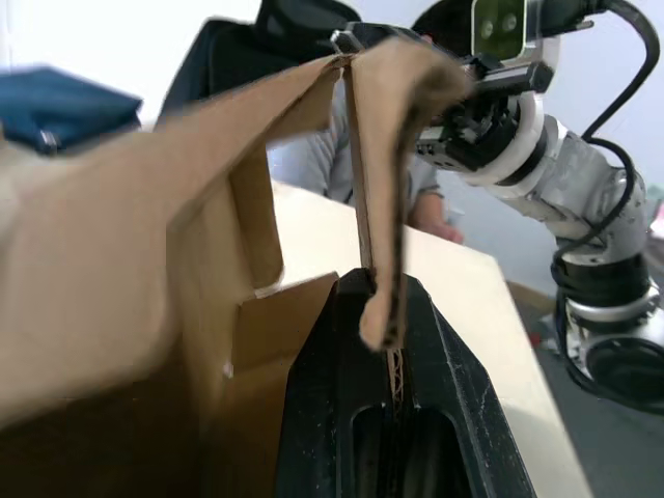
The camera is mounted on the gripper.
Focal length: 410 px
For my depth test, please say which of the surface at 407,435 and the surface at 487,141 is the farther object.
the surface at 487,141
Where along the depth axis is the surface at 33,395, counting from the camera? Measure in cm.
around 7.0 cm
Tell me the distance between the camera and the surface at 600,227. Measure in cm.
around 28.2 cm
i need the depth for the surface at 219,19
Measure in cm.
around 83.5 cm
